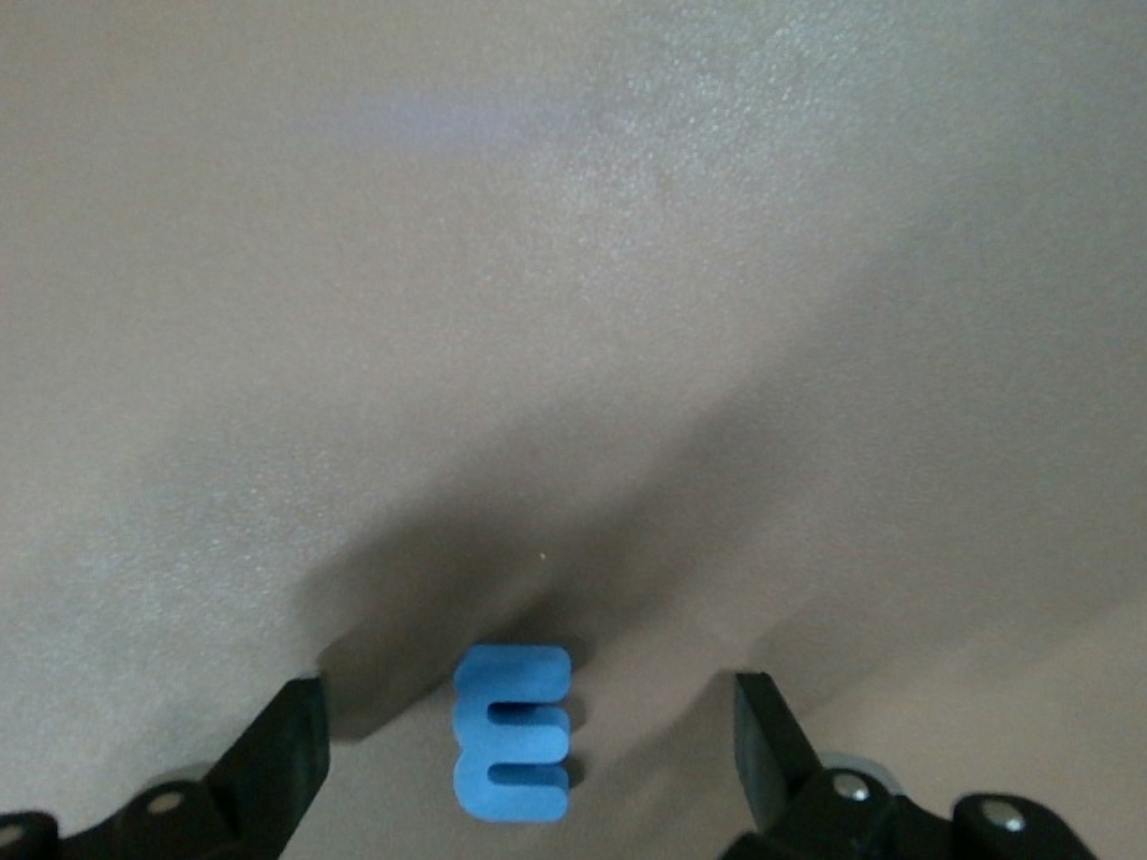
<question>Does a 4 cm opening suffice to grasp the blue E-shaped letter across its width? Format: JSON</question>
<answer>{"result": true}</answer>
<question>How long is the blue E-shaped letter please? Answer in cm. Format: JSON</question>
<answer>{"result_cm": 3.8}</answer>
